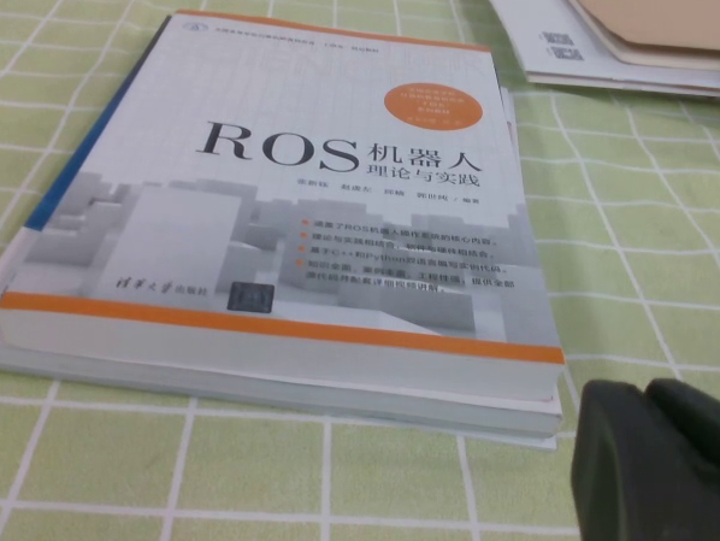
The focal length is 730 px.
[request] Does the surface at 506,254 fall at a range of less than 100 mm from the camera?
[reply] No
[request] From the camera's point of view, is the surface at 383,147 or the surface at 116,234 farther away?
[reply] The surface at 383,147
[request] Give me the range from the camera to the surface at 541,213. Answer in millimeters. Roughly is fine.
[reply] ~368 mm
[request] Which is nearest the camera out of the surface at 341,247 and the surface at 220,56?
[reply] The surface at 341,247
